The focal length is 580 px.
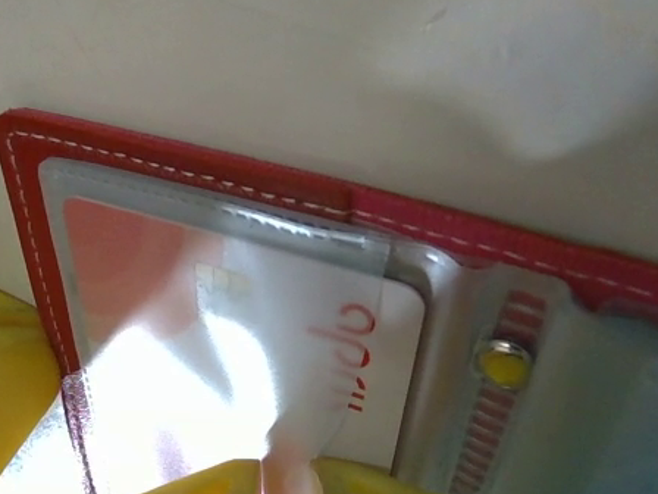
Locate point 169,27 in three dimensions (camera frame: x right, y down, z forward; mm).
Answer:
(-19, -26, 69)

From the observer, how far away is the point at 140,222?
0.079 metres

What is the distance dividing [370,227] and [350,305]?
0.039 ft

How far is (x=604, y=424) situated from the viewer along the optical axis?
0.065 m

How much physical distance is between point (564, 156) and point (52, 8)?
6.6 centimetres

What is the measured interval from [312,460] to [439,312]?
0.118ft

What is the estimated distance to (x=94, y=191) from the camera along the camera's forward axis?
0.263 ft

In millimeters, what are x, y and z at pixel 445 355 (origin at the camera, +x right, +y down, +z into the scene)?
(14, 13, 70)

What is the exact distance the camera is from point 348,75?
0.062m

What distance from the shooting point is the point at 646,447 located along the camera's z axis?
65mm

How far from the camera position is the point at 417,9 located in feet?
0.186

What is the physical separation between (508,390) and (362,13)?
0.045 meters

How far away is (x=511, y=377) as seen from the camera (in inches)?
2.67

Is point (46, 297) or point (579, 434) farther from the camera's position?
point (46, 297)

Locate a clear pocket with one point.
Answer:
(146,369)

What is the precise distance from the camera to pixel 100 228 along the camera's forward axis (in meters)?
0.083

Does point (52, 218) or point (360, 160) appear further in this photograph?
point (52, 218)

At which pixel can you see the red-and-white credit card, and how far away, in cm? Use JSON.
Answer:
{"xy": [322, 355], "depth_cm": 8.0}
